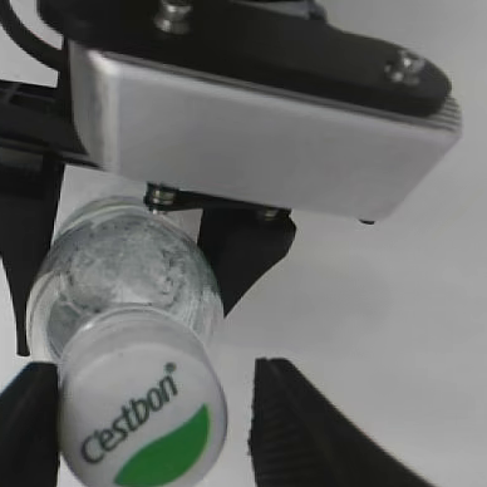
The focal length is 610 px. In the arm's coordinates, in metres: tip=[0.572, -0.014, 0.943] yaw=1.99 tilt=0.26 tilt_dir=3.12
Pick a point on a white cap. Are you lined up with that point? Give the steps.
White cap: at (142, 409)
Spot straight below the gripper: (160, 407)
Offset right in the image: about -0.005 m
Offset up in the image: about 0.004 m
Image right, in the arm's axes = (cos(yaw), sin(yaw)) = (cos(1.99), sin(1.99)) = (-0.407, 0.913)
Image up, in the arm's axes = (-sin(yaw), cos(yaw)) = (-0.913, -0.407)
Move = offset right * image right + offset up * image up = -0.005 * (-0.407, 0.913) + 0.004 * (-0.913, -0.407) = (-0.002, -0.006) m
New position = tip + move = (0.572, -0.014) + (-0.002, -0.006) = (0.570, -0.020) m
Distance to move = sqrt((-0.002)^2 + (-0.006)^2) = 0.006 m
Lined up (within 0.02 m)? 0.006 < 0.02, so yes
